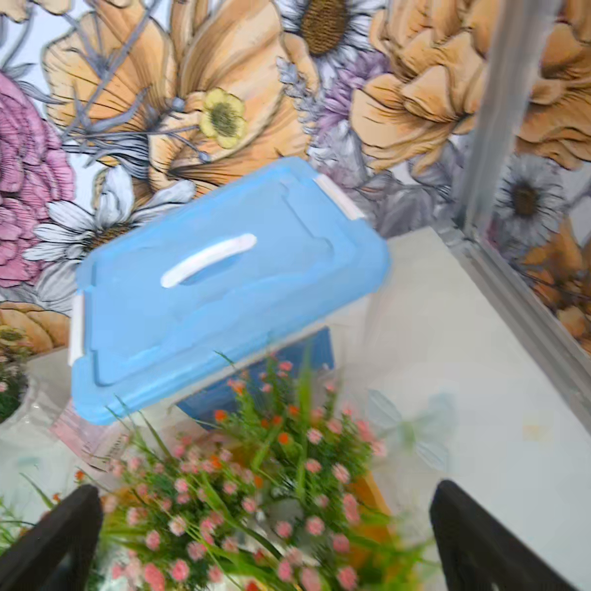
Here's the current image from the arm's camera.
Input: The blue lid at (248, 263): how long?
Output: 30.5 cm.
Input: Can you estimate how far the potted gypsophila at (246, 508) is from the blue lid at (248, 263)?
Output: 20.1 cm.
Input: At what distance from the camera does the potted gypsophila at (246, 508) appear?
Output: 24.4 cm.
